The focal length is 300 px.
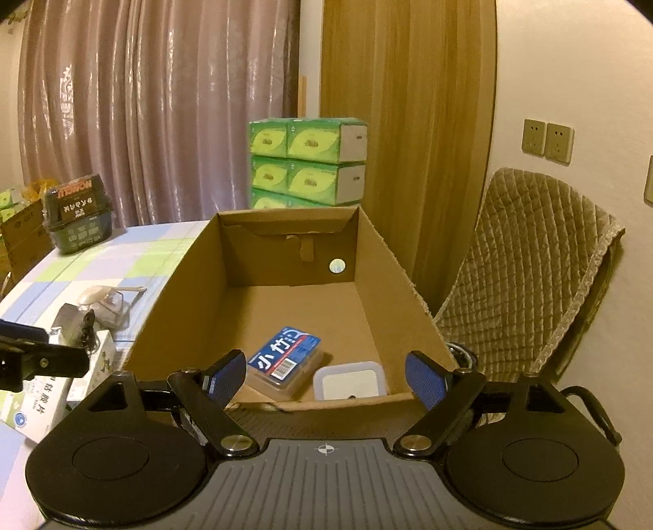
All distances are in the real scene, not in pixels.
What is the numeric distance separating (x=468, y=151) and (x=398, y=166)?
0.706 ft

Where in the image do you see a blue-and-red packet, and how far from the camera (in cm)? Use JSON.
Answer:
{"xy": [285, 358], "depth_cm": 31.3}

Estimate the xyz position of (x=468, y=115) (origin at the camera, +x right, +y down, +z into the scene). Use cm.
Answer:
(38.8, -43.8, 67.1)

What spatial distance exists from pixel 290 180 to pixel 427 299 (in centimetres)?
59.7

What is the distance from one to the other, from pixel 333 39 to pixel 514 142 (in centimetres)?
52.0

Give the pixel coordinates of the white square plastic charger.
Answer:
(349, 386)

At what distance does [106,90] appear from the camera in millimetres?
1033

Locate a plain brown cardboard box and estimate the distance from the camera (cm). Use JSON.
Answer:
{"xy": [196, 293], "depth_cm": 33.9}

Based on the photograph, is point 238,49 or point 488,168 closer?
point 488,168

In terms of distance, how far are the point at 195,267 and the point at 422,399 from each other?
30.4 centimetres

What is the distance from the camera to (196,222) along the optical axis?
73.3 cm

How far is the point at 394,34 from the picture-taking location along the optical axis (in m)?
0.557

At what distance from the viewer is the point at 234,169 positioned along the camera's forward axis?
4.658 ft

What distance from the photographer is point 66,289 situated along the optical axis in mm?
450

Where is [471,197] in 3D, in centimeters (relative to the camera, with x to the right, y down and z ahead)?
(42.3, -23.2, 78.4)

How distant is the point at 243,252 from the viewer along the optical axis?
1.488 feet

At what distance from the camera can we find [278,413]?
133 millimetres

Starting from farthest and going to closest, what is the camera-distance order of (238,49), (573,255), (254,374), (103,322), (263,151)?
(238,49)
(263,151)
(573,255)
(103,322)
(254,374)

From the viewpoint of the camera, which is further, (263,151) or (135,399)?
(263,151)

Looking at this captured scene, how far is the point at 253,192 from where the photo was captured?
0.703 metres
